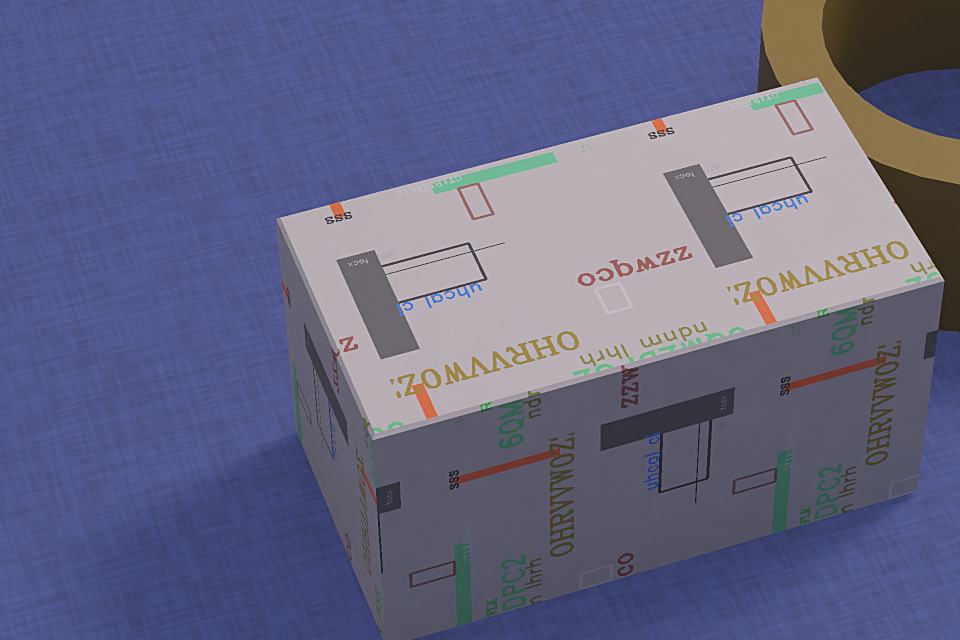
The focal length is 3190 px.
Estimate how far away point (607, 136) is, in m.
0.689
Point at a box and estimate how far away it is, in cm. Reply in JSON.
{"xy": [607, 356], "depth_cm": 64.6}
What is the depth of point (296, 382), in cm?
70.6
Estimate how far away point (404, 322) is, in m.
0.653
